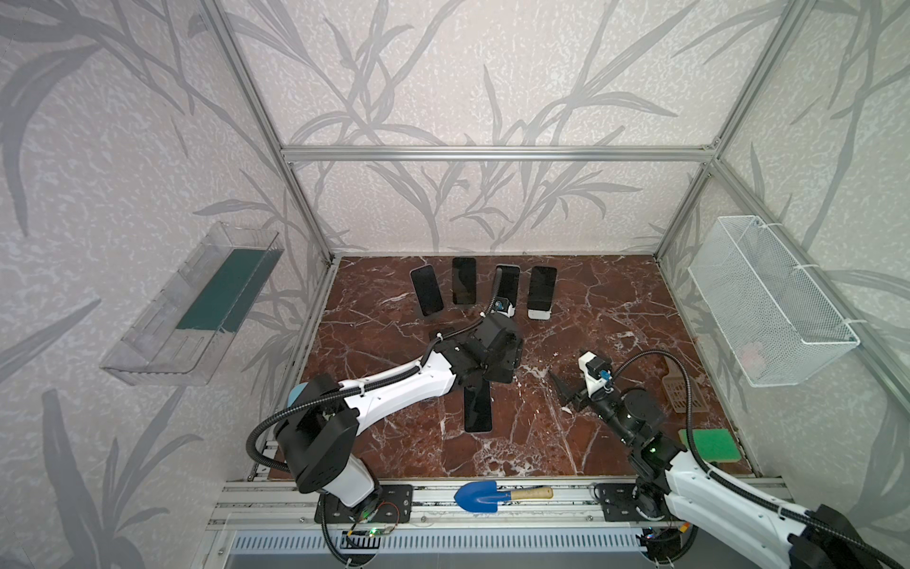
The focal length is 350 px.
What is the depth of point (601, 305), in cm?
111.5
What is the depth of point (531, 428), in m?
0.86
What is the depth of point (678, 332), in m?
1.05
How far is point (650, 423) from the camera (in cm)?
59.8
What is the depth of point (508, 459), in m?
0.82
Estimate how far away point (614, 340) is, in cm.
103.2
